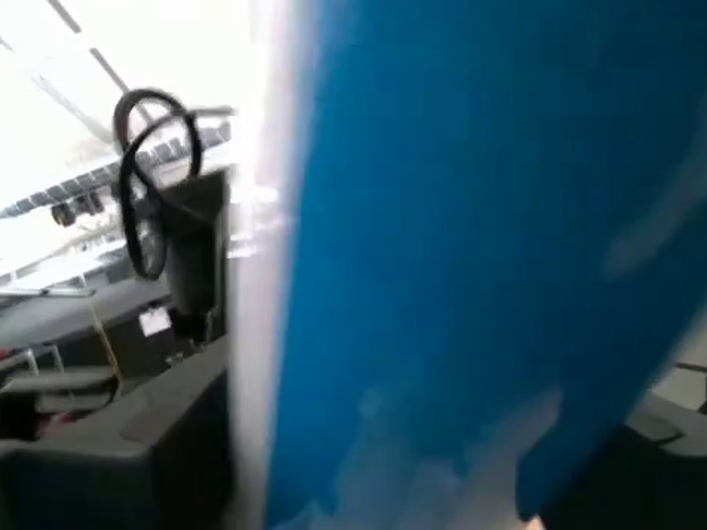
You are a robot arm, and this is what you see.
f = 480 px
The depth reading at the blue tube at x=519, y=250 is 5.3 cm.
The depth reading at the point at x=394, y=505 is 7.2 cm.
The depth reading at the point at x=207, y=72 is 342.3 cm.
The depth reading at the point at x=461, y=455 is 6.8 cm.
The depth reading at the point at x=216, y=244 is 22.9 cm.
